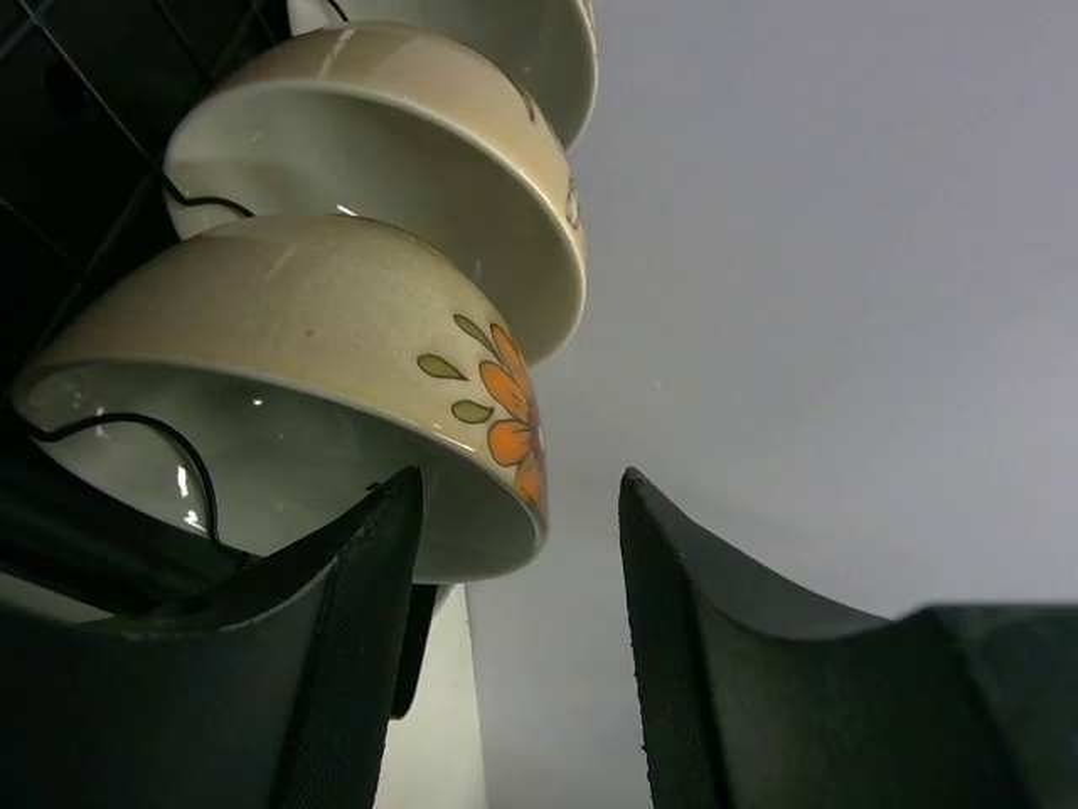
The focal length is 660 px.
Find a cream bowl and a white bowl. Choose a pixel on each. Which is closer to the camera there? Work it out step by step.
Cream bowl: pixel (320, 353), depth: about 10.8 cm
White bowl: pixel (541, 41), depth: about 22.7 cm
Comparison: 10.8 < 22.7
Answer: cream bowl
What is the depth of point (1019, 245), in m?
0.377
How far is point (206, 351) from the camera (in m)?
0.104
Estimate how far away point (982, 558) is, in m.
0.434
